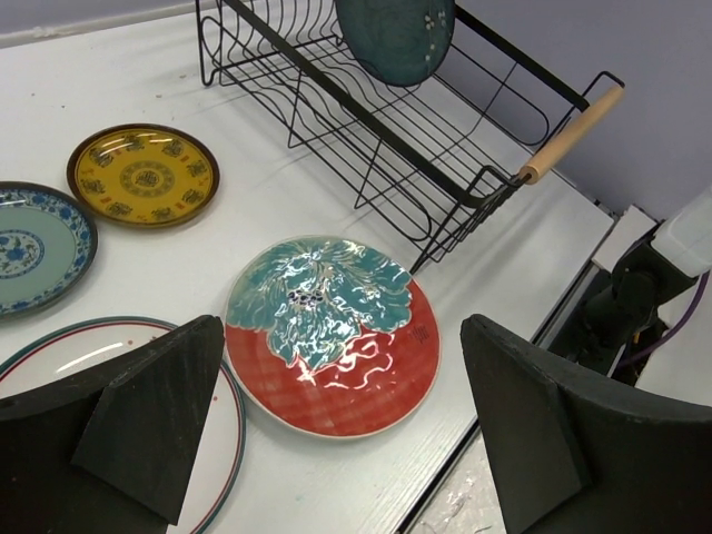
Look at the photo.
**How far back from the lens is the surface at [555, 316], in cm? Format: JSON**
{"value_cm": 55.2}

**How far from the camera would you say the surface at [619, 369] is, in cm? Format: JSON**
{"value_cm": 53.8}

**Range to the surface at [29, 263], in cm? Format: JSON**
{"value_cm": 39.0}

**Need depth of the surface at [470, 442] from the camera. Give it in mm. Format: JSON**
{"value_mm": 426}

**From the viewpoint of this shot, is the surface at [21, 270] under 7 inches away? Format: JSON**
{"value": false}

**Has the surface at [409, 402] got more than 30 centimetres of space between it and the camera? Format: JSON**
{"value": true}

